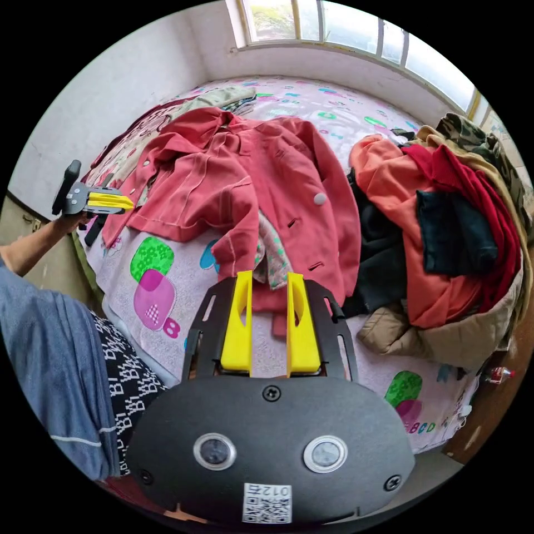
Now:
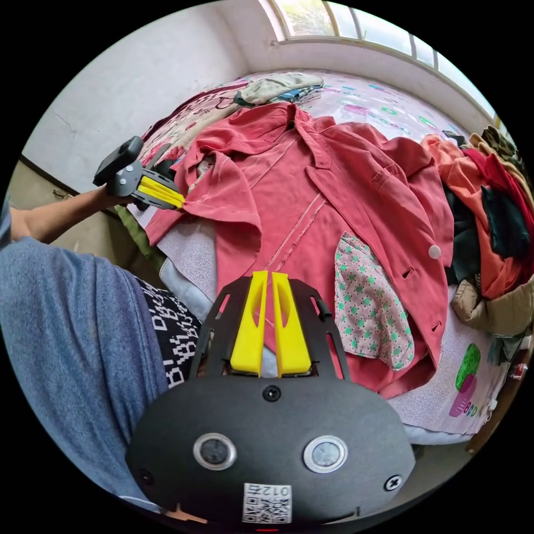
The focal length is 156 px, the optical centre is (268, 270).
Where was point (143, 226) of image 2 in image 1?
[90, 260]
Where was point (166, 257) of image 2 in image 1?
[104, 292]
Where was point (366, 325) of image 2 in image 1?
hidden
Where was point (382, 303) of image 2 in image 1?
hidden
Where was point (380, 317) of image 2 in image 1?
hidden
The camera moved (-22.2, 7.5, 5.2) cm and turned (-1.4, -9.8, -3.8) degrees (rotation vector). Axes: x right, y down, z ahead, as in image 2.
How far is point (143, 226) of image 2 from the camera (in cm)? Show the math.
In image 1: (90, 260)
Lens distortion: too large to triangulate
Depth ≈ 47.6 cm
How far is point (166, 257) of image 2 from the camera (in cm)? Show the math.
In image 1: (104, 292)
Lens distortion: too large to triangulate
Depth ≈ 42.5 cm
